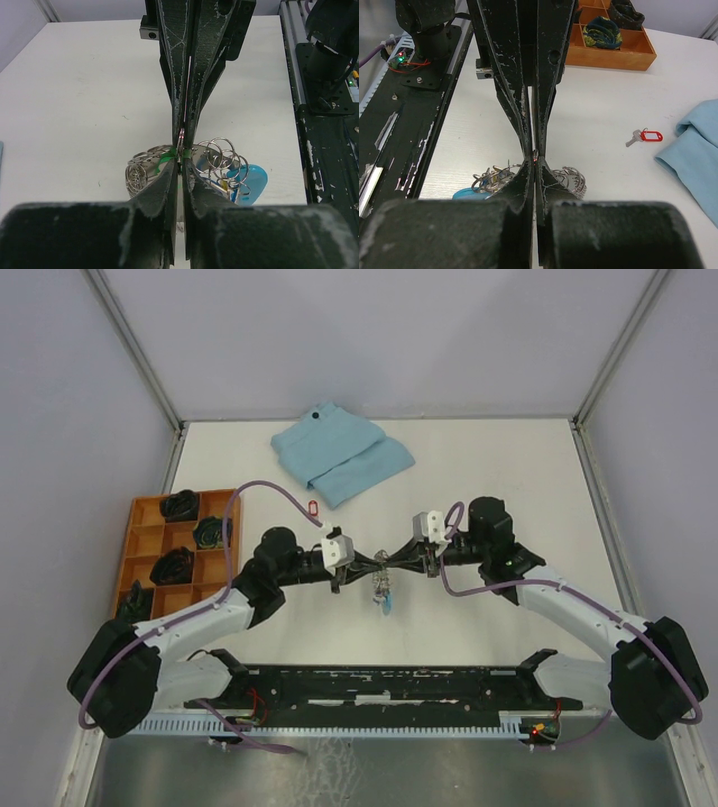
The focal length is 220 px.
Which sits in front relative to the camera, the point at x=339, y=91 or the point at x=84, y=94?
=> the point at x=339, y=91
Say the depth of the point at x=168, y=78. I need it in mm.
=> 162 millimeters
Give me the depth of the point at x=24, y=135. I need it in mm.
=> 422 millimeters
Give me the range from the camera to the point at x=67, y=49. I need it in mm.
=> 584 millimeters
